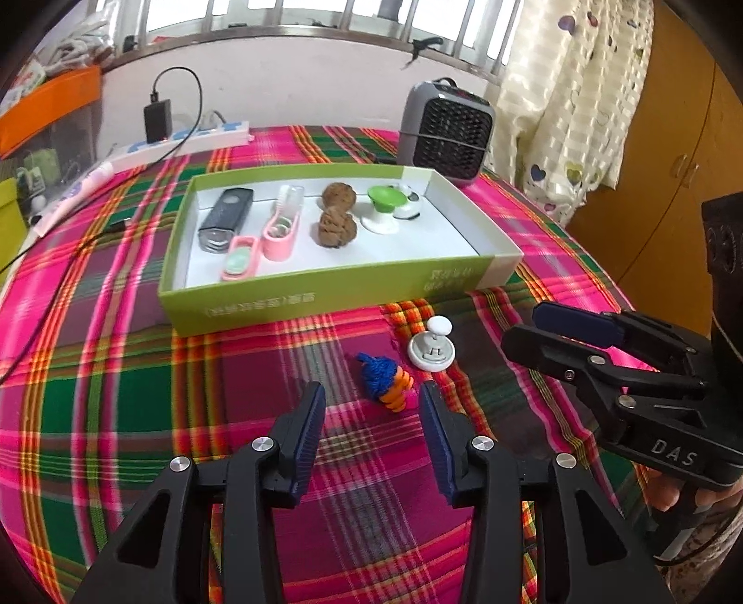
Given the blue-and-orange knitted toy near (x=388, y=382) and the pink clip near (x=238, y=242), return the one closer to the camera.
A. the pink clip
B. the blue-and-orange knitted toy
B
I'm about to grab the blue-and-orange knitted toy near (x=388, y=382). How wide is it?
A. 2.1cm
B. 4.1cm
A
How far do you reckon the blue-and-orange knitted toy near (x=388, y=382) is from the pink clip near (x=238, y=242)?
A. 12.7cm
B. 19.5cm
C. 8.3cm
A
